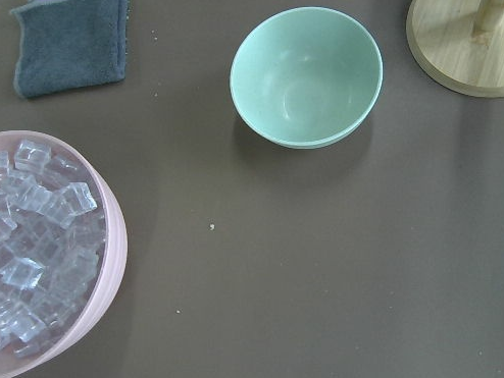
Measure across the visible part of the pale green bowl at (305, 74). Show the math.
Real size ≈ 13.3 cm
Edge pixels: (242, 44), (370, 109)
Size in the image = √((370 − 242)² + (109 − 44)²) = 144 px
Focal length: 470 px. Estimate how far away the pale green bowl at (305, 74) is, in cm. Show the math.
Depth = focal length × real size / size in the image = 470 × 13.3 / 144 = 43.4 cm
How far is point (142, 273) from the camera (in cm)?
44.6
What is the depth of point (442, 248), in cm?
41.1
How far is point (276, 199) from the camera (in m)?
0.446
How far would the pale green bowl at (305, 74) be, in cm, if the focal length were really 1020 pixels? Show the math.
Depth = focal length × real size / size in the image = 1020 × 13.3 / 144 = 94.2 cm
